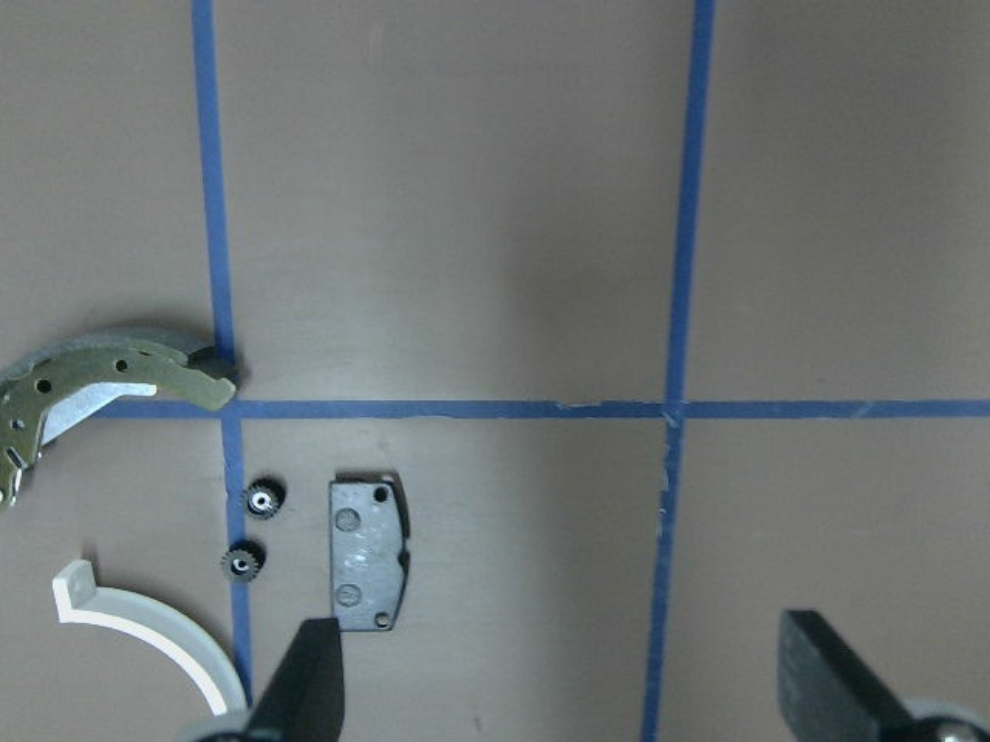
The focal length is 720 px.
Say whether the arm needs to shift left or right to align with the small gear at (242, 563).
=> left
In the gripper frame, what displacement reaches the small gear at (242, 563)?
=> 0.161 meters to the left; 0.079 meters down; 0.241 meters forward
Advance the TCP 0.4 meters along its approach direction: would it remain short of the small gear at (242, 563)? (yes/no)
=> no
